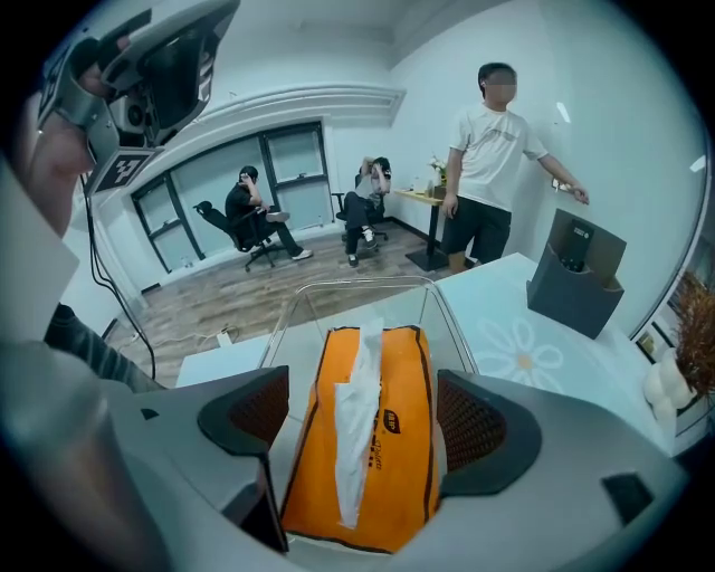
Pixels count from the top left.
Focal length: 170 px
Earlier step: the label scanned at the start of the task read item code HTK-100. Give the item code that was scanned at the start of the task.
HTK-100
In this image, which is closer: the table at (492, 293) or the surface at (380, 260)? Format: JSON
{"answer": "table at (492, 293)"}
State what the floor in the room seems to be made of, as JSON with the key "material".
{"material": "wood or wood-look planks"}
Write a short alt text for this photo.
Gripper above an orange item in a clear container
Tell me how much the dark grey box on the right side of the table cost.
I can't tell what the dark grey box cost from a photo.
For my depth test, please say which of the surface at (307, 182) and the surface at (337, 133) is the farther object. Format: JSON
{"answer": "surface at (307, 182)"}
